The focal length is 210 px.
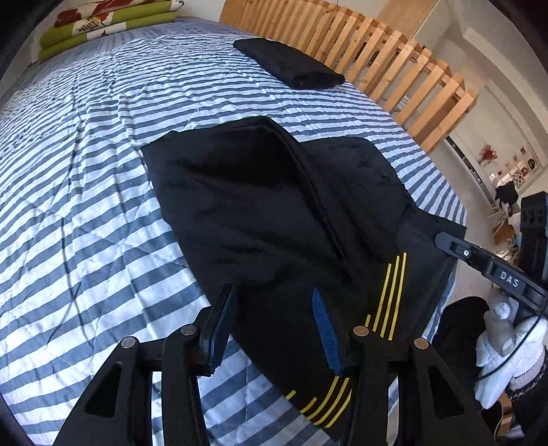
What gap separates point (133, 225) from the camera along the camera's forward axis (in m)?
0.131

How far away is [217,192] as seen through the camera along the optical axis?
155 millimetres

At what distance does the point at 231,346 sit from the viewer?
117 mm

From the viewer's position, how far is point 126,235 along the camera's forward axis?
0.126 meters

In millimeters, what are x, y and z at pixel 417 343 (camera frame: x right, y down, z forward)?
(56, 43, 61)

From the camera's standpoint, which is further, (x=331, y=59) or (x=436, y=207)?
(x=331, y=59)

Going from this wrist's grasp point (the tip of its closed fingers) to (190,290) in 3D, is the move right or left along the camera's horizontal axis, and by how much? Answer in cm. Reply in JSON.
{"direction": "left", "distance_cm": 5.4}

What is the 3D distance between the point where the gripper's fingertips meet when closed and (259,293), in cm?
1.2

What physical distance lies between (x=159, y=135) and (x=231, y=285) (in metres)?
0.173

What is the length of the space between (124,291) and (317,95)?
431mm

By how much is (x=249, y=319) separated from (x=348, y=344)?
0.239 ft

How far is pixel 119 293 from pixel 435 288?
10.77 inches

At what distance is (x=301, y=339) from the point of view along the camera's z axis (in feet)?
0.421

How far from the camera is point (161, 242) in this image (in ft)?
0.437

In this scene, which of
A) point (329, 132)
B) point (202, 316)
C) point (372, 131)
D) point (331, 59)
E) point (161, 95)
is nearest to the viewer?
point (202, 316)

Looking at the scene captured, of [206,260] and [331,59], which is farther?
[331,59]

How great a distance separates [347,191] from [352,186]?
1.4 cm

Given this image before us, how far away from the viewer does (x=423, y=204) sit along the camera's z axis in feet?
0.926

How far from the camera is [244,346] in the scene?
0.118m

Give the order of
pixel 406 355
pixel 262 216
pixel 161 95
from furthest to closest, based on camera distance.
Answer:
pixel 161 95 > pixel 262 216 > pixel 406 355

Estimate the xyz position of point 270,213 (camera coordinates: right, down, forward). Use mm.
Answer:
(-4, -16, 162)

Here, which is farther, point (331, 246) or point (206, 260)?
point (331, 246)

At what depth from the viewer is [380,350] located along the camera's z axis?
0.202 ft

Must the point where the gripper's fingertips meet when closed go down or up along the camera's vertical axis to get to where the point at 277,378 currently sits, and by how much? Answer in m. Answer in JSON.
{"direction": "down", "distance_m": 0.058}

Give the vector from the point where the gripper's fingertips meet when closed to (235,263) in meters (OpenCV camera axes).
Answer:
(-0.027, -0.015, 0.008)

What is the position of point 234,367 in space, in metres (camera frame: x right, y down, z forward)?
(-0.026, 0.083, 0.111)

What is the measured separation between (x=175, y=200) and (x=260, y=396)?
14.9 cm
